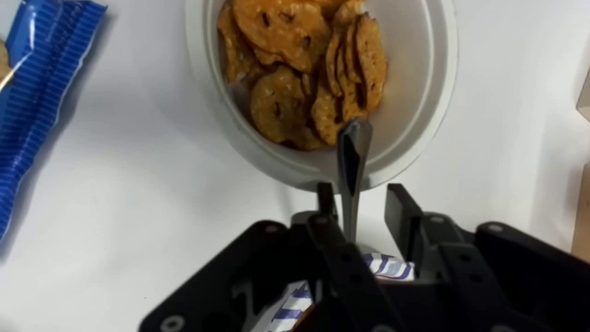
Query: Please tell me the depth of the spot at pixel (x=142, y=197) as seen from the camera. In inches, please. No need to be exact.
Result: 8 inches
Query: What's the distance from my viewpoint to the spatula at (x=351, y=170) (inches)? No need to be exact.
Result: 6 inches
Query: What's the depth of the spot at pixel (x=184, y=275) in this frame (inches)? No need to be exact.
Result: 8 inches
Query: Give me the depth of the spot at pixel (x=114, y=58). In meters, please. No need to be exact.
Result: 0.18 meters
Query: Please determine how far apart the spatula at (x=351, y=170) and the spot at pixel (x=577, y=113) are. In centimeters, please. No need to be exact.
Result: 33 centimeters
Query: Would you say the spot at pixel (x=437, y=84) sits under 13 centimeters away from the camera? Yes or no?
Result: no
